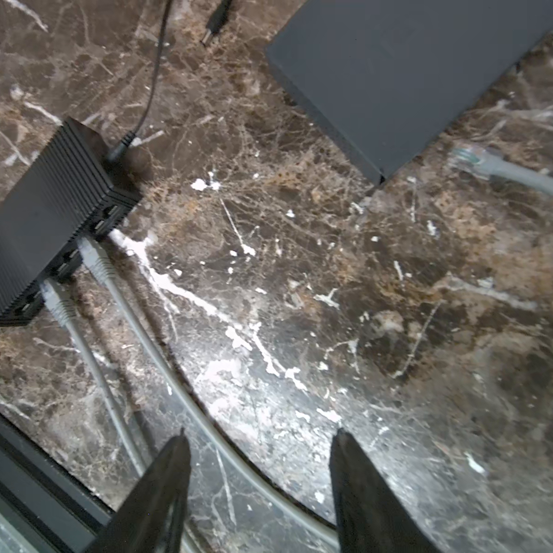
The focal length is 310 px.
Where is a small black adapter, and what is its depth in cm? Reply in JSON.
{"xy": [75, 194], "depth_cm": 21.0}
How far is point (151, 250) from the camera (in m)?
0.220
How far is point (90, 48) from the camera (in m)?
0.249
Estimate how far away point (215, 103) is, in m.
0.212
